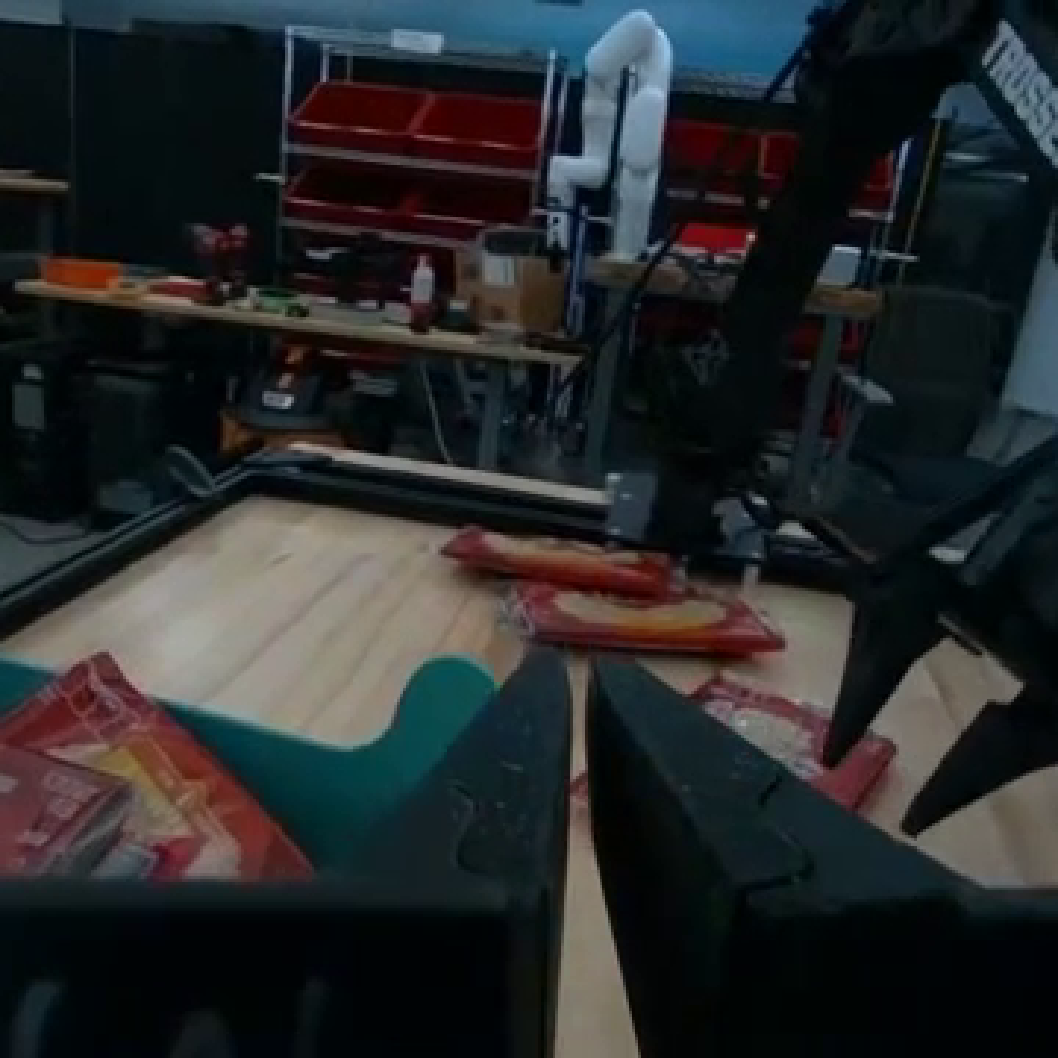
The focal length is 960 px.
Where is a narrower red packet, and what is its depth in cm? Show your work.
Position in the image: (548, 559)
Opposite edges: (445, 545), (672, 579)
Span in the image = sqrt((672 - 445)^2 + (579 - 545)^2) = 230 px
Real span: about 16.3 cm
Distance from the camera = focal length * real span / span in the image = 960 * 16.3 / 230 = 68.0 cm
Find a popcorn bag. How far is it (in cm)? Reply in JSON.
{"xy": [204, 833], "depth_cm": 26.2}
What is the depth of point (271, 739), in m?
0.314
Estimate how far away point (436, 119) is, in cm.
356.7
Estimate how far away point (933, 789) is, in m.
0.384
